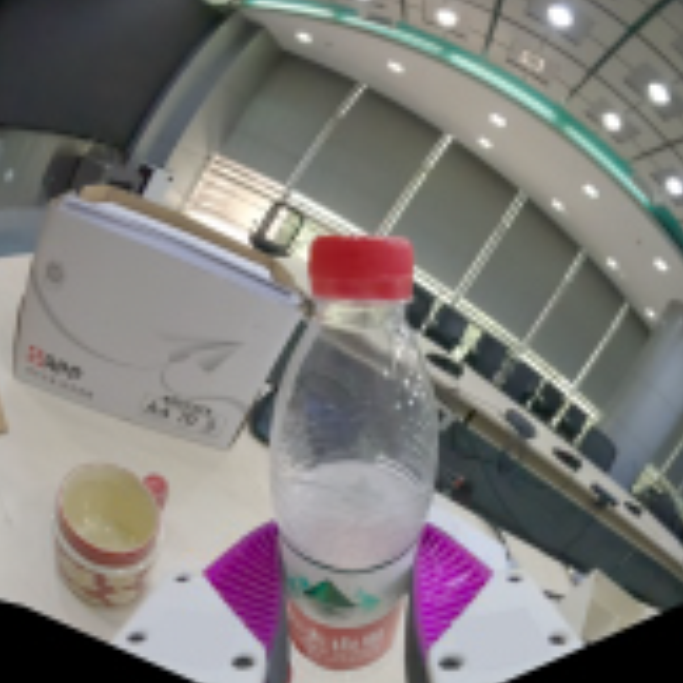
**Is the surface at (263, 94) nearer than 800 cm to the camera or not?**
Yep

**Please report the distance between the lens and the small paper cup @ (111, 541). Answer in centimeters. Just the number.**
17.2

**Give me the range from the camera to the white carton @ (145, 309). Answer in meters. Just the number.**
0.332

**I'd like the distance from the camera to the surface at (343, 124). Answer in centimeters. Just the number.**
444.6

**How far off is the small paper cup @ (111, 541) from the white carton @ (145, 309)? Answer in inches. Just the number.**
9.0

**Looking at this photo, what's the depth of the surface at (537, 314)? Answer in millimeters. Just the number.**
5042

